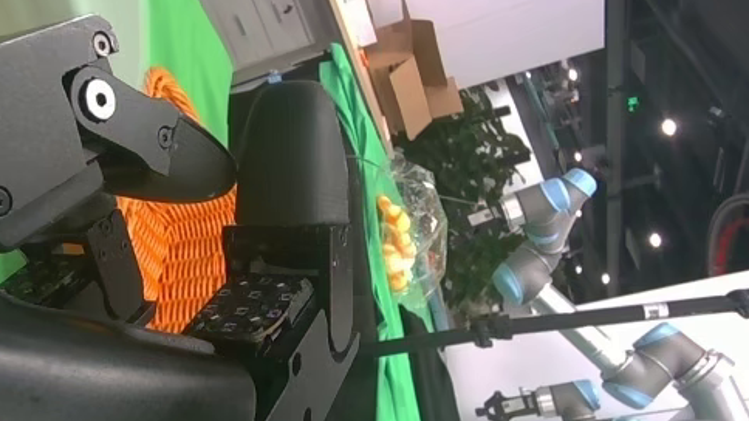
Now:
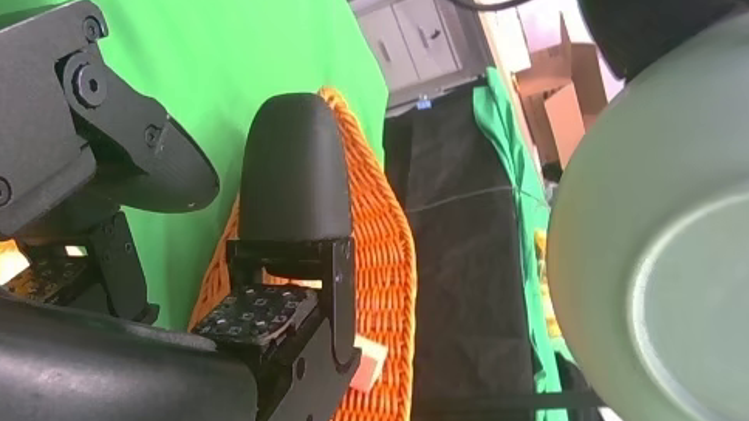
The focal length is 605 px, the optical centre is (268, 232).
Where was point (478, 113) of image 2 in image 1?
[324, 87]
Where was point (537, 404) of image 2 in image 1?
[381, 351]
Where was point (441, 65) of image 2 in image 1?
[295, 40]
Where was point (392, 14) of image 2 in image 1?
out of view
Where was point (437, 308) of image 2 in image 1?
hidden
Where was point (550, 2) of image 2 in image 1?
out of view
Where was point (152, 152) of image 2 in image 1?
on the gripper
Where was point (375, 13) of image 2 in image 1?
out of view
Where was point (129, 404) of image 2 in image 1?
on the gripper
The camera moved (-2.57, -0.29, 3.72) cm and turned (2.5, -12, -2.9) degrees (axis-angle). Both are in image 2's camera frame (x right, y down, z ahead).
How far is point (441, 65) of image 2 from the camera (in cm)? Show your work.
Match in image 1: (295, 40)
Lens distortion: small
Corrected for the turn = (295, 40) rotated by (-2.5, 12, 2.9) degrees = (433, 68)
Parallax in x = 433 - 441 = -8 px, too small to triangulate
Depth by eye ~ 234.6 cm
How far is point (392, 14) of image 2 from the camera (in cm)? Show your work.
Match in image 1: out of view, so can't triangulate
Depth by eye ~ 230.2 cm
